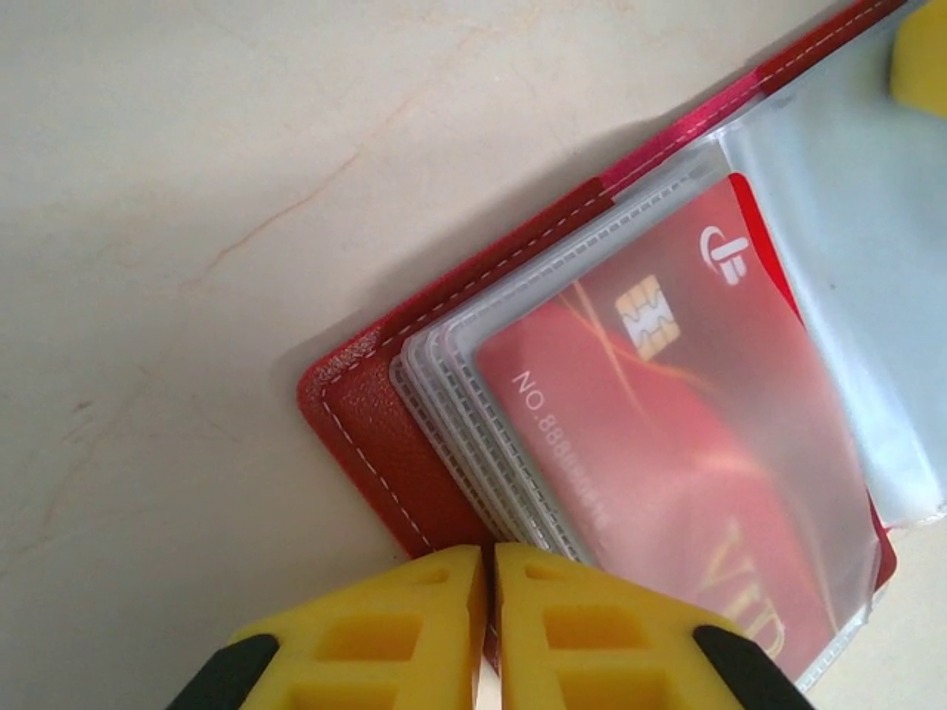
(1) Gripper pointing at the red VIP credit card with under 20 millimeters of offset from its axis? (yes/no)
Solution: no
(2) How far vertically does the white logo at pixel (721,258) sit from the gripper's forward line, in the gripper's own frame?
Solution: 46 millimeters up
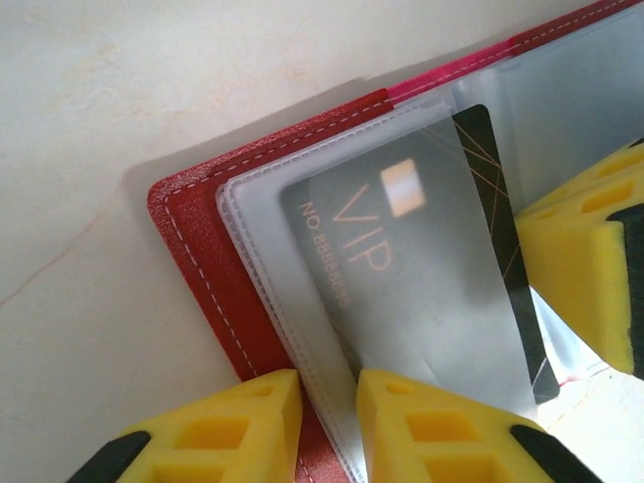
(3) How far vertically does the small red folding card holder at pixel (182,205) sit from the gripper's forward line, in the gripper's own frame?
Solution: 44 millimeters up
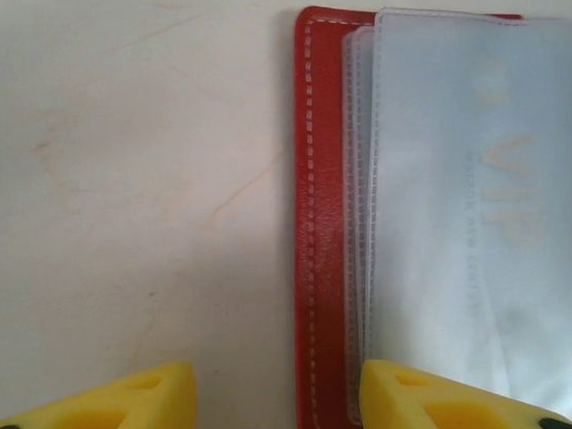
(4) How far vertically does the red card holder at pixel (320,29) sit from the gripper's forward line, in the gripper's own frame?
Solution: 73 millimeters up
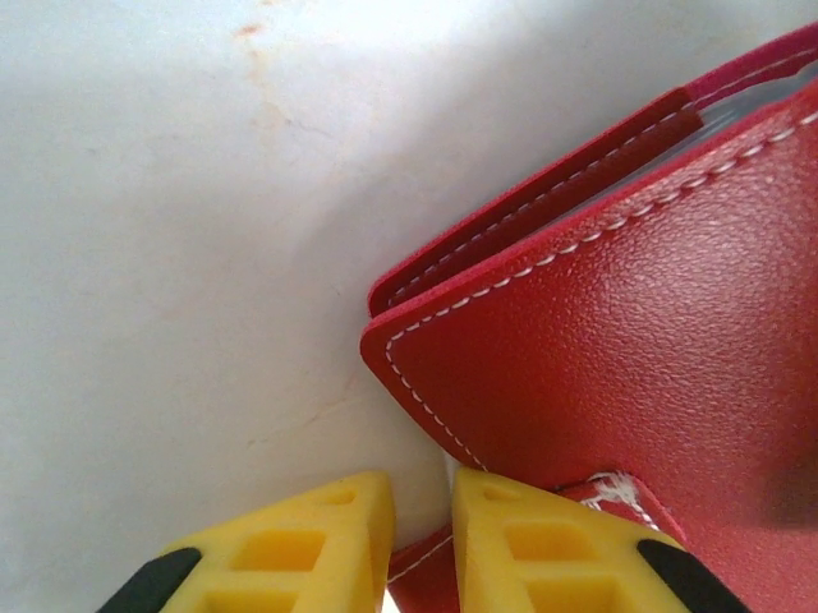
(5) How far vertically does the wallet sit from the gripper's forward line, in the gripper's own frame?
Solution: 41 millimeters up
